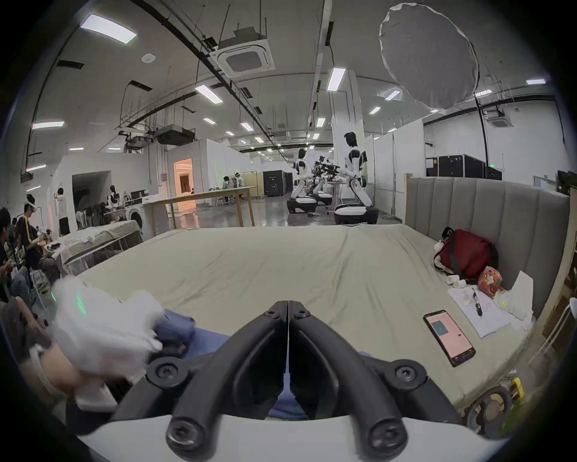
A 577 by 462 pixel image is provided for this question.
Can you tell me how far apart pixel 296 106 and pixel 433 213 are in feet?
28.849

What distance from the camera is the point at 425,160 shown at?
184.3 centimetres

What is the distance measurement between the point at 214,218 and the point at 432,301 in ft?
16.588

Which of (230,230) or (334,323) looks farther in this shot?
(230,230)

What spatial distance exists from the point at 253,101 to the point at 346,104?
4.420 metres

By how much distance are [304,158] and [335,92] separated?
145.35 inches

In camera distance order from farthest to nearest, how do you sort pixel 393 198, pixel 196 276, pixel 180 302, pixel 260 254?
pixel 393 198, pixel 260 254, pixel 196 276, pixel 180 302

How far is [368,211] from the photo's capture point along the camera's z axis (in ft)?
7.887

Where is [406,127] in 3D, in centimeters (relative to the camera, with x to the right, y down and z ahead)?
(202.8, -179.8, 211.8)

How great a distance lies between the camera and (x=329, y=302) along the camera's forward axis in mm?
417

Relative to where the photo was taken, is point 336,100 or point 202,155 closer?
point 336,100

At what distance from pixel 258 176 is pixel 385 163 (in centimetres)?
573.5

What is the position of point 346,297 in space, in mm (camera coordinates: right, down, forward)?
(159, 182, 428)

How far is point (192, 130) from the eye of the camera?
6.166 meters

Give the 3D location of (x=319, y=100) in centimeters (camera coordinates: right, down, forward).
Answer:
(136.2, -573.9, 599.0)

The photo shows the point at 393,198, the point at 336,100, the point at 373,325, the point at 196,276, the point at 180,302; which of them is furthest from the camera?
the point at 336,100

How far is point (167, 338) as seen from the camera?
0.749 feet

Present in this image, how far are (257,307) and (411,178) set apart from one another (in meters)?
1.213

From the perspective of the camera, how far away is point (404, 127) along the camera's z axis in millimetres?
2161

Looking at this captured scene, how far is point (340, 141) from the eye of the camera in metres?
5.308

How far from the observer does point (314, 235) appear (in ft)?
3.228

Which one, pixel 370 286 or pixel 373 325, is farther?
pixel 370 286

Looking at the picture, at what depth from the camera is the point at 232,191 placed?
1975mm
